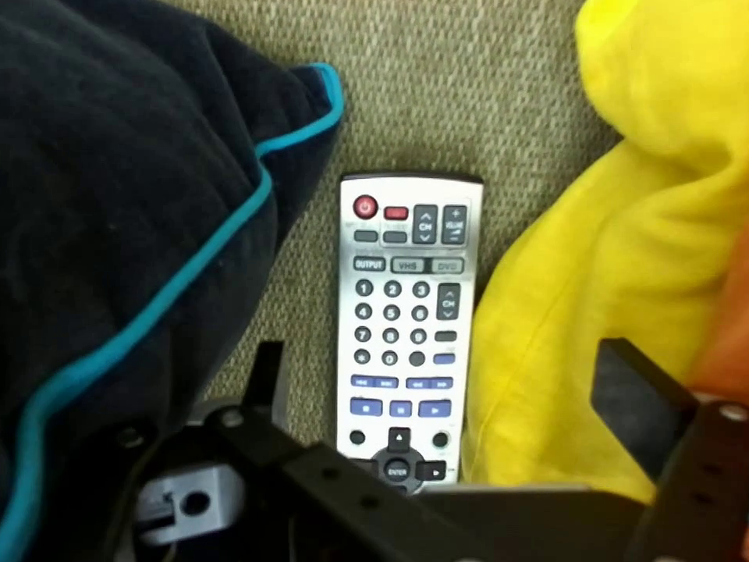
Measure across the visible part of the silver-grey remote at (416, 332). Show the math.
Actual size ≈ 5.0 cm
Edge pixels: (337, 326), (471, 337)
Size in pixels = √((471 − 337)² + (337 − 326)²) = 134 px
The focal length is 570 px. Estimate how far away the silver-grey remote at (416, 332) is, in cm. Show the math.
Depth = focal length × actual size / size in pixels = 570 × 5.0 / 134 = 21.3 cm
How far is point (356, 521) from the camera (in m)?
0.081
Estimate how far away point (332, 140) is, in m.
0.193
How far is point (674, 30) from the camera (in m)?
0.141
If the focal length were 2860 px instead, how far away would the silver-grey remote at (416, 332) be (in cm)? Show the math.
Depth = focal length × actual size / size in pixels = 2860 × 5.0 / 134 = 106.7 cm
